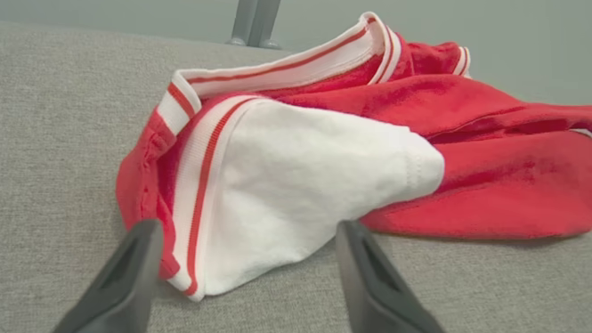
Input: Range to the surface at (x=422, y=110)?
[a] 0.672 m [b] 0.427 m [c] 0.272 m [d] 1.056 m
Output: c
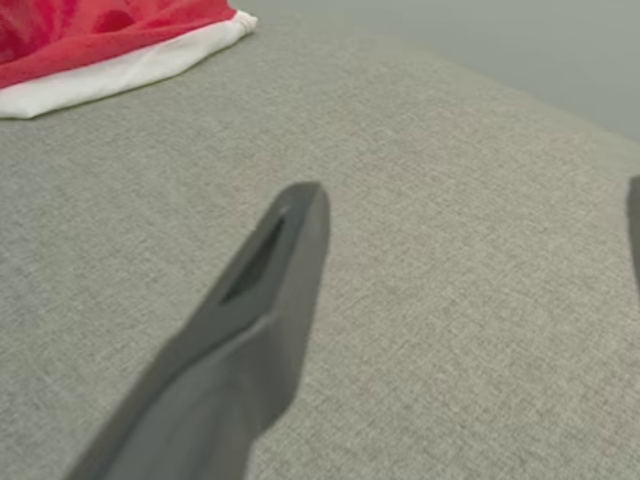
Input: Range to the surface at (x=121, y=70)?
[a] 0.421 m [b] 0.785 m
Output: a
